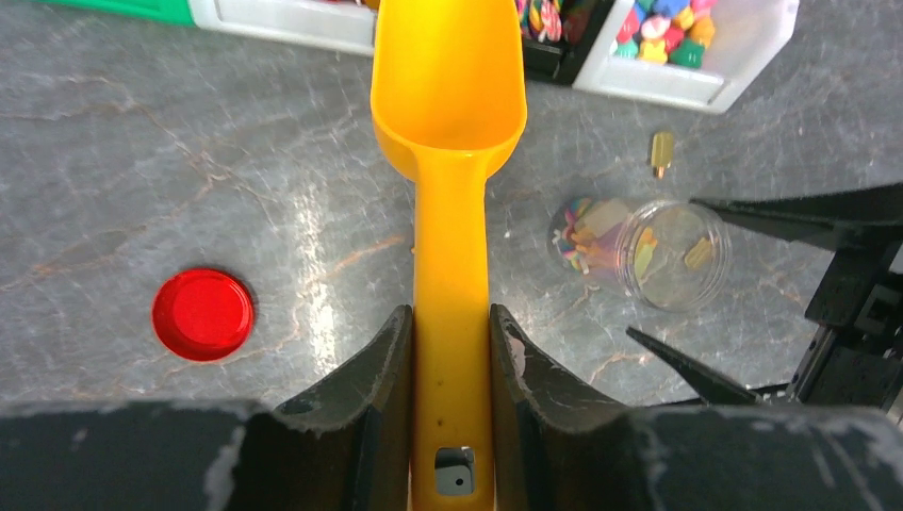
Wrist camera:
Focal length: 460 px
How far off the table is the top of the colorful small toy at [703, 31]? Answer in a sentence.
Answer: Measured up from the table, the highest point of the colorful small toy at [703, 31] is at 2.1 cm.
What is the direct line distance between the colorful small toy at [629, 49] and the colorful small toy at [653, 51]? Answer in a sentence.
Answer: distance from the colorful small toy at [629, 49] to the colorful small toy at [653, 51] is roughly 1.8 cm
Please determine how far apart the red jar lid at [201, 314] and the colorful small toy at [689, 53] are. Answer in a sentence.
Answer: A straight line from the red jar lid at [201, 314] to the colorful small toy at [689, 53] would be 39.5 cm long.
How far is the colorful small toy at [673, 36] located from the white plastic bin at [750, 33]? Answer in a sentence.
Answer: As the crow flies, the colorful small toy at [673, 36] to the white plastic bin at [750, 33] is 5.0 cm.
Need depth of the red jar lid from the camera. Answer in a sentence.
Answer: From where the picture was taken, the red jar lid is about 32.1 cm away.
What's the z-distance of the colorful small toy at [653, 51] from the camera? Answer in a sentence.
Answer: The range from the camera to the colorful small toy at [653, 51] is 33.4 cm.
